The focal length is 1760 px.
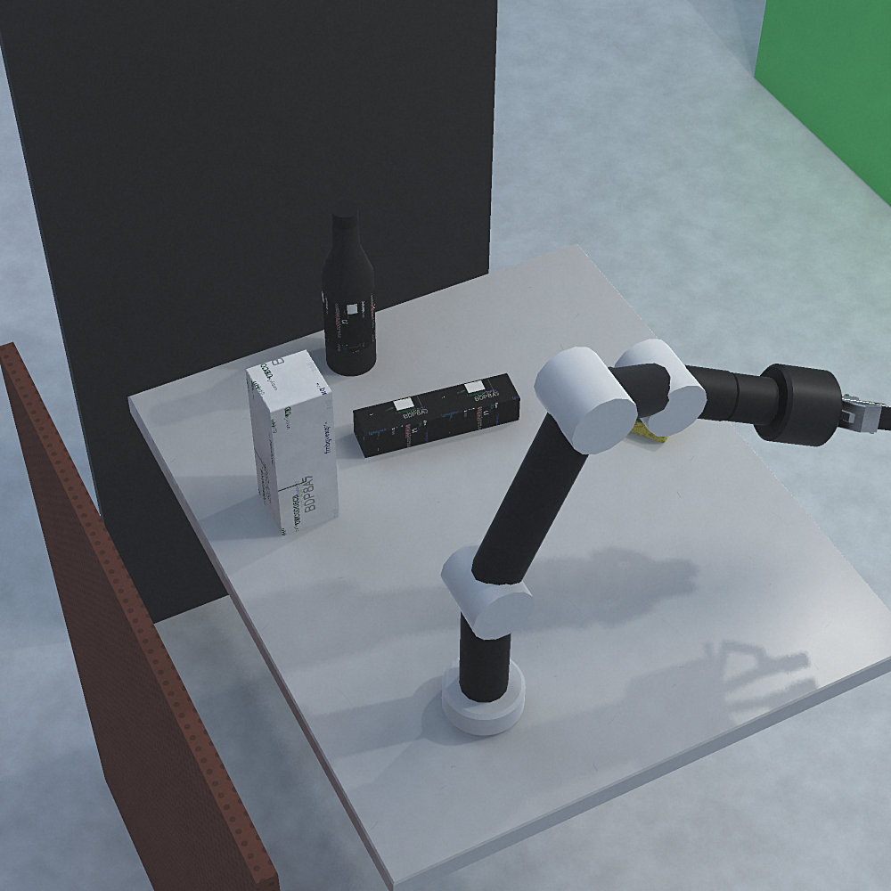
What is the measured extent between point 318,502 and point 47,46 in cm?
60.3

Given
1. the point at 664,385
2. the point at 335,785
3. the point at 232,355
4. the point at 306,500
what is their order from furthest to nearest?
1. the point at 232,355
2. the point at 306,500
3. the point at 335,785
4. the point at 664,385

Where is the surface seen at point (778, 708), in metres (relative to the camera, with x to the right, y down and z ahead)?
(0.335, 0.265, 1.766)

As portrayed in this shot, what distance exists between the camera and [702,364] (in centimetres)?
317.0

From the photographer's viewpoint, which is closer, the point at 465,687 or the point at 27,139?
the point at 465,687

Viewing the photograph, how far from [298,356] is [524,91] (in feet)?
6.691

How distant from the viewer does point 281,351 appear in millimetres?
2107

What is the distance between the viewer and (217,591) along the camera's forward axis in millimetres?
2789

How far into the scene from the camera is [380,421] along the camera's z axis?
1.977m

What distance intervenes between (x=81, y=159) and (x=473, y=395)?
1.827 ft

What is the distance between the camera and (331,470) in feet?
6.140

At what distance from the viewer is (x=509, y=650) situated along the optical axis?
169.1 cm

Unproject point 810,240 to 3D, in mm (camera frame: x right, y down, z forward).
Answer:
(708, -398, 3405)

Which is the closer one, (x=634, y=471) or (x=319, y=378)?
(x=319, y=378)

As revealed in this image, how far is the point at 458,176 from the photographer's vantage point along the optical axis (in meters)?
2.419

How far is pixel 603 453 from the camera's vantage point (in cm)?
199.9

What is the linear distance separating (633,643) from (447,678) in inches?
8.16
